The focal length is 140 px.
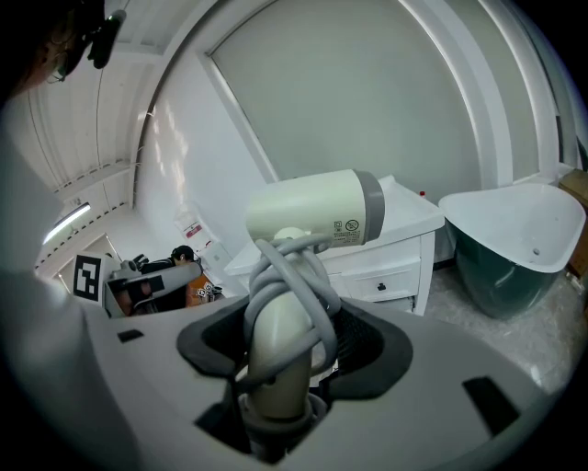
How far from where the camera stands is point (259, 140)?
95.3cm

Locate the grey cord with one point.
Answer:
[289,276]

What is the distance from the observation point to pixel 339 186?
116mm

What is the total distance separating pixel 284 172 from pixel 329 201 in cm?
101.0

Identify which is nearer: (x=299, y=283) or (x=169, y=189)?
(x=299, y=283)

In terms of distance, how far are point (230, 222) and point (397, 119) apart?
1560mm

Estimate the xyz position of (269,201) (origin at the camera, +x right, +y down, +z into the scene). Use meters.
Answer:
(-0.022, -0.027, 0.123)

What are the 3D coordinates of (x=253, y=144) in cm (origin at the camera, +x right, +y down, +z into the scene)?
(-30.5, -65.3, 92.9)

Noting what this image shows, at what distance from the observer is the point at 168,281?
0.135m

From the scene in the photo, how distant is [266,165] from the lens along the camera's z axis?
1.017m

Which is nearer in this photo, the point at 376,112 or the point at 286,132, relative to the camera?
the point at 376,112

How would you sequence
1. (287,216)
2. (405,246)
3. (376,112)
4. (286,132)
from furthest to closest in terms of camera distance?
1. (286,132)
2. (376,112)
3. (405,246)
4. (287,216)

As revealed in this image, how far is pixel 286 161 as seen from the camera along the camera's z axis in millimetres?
974

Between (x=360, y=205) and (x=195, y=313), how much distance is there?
141 mm

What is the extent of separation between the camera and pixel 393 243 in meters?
0.389

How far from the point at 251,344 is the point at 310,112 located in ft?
3.608

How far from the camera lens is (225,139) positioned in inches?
34.38

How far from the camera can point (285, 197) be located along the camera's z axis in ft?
0.401
